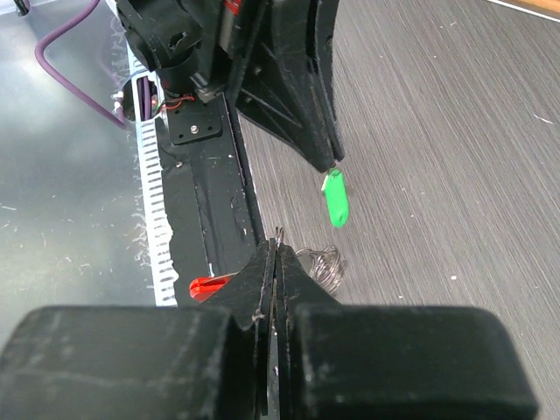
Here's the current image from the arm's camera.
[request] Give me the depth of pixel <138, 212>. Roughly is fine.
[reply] 43 cm.
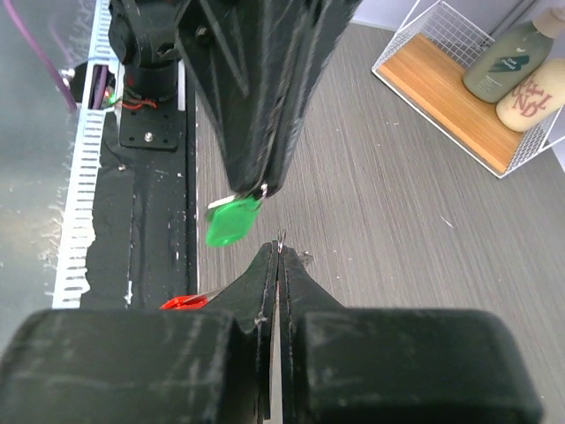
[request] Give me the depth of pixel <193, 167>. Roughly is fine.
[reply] 44 cm.
